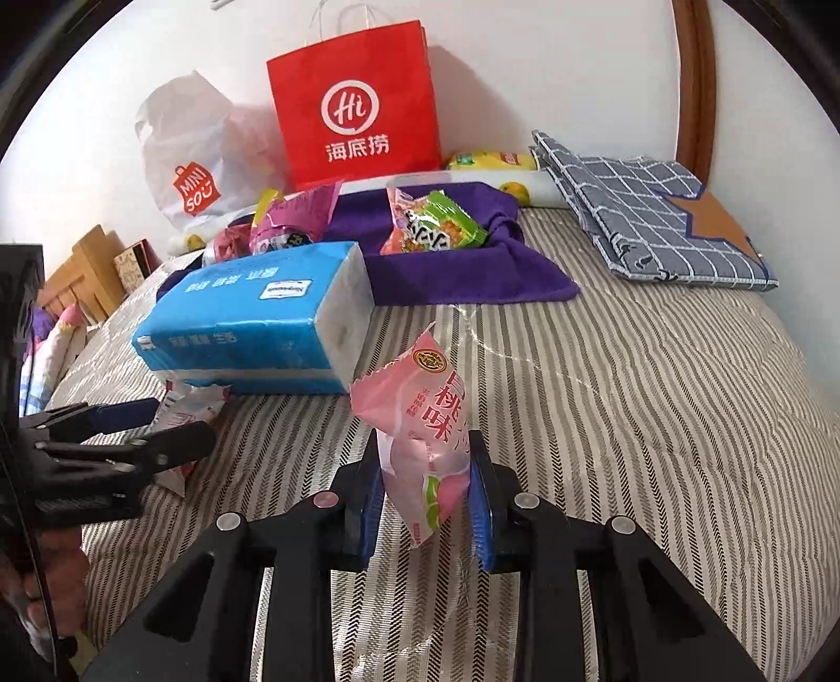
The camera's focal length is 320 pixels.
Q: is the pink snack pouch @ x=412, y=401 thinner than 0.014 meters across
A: No.
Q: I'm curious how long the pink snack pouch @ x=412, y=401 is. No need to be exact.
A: Around 0.05 meters.
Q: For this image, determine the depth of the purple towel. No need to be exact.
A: Around 0.21 meters.
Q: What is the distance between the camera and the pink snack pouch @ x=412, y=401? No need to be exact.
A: Around 0.10 meters.
